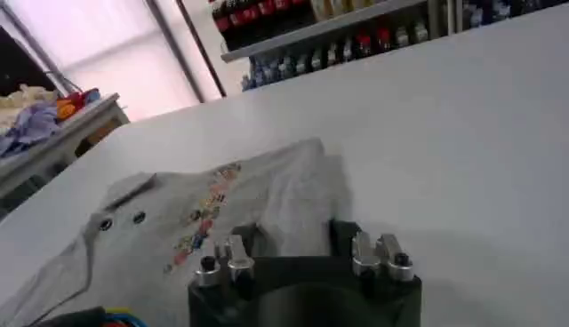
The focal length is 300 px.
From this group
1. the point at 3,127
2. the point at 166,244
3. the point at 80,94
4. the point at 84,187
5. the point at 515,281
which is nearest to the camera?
the point at 515,281

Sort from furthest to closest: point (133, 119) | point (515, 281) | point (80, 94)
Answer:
point (133, 119)
point (80, 94)
point (515, 281)

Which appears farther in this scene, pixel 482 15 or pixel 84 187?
pixel 482 15

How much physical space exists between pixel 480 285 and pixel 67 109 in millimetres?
1416

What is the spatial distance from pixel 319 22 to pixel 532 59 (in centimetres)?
97.5

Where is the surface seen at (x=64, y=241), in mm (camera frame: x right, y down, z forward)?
(-285, 92, 372)

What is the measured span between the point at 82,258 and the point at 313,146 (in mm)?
272

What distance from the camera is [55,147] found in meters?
0.986

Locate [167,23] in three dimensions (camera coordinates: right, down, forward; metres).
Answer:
(-0.811, -0.982, 1.972)

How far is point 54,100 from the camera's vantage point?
1.161 meters

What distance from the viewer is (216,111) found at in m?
0.558

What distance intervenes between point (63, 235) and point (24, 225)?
5.36 inches

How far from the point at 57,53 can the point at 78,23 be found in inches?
16.35

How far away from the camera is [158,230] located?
0.304 meters

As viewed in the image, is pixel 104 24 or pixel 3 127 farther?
pixel 104 24

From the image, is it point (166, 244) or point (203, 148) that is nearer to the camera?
point (166, 244)

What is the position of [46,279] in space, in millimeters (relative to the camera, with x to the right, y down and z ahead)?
(-254, 116, 306)

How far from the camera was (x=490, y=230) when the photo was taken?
18.9cm

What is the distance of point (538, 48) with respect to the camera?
1.118 feet

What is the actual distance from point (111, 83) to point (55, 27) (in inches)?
20.41

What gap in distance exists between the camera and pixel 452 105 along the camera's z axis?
31.2 cm

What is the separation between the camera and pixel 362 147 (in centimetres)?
30.7

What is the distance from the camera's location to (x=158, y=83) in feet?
7.636
